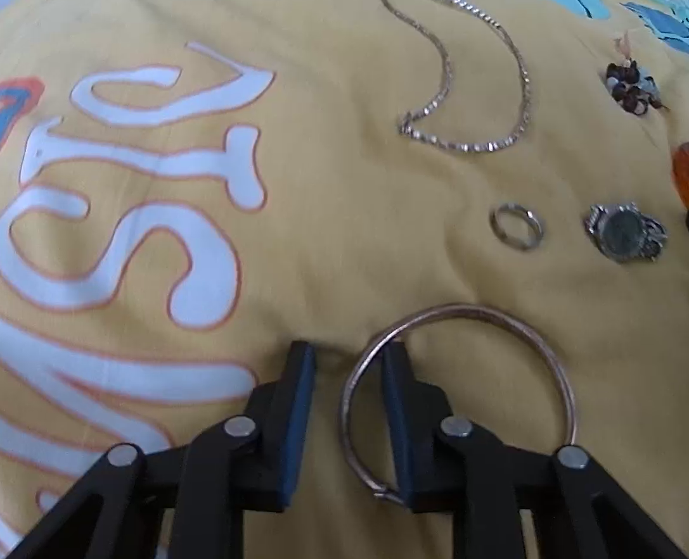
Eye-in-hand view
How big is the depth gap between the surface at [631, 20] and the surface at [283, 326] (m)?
0.128m.
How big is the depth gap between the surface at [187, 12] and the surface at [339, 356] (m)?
0.082m.
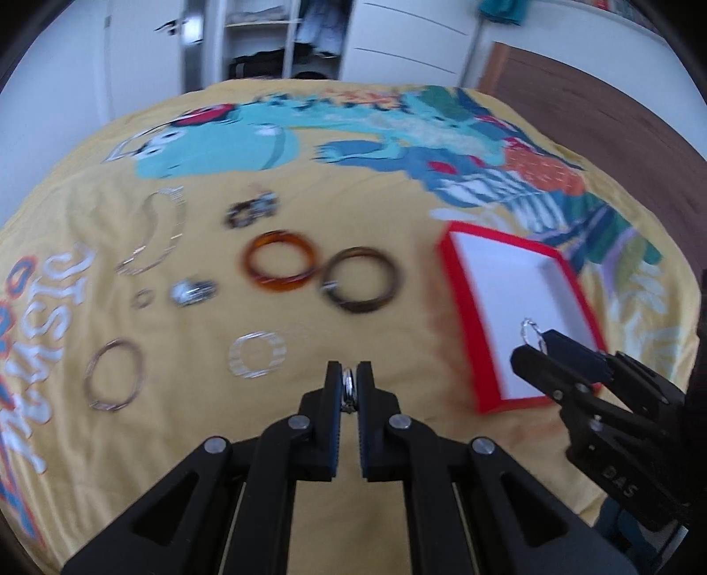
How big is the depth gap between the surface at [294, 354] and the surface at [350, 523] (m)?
0.074m.
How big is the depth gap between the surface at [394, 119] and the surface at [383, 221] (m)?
0.279m.
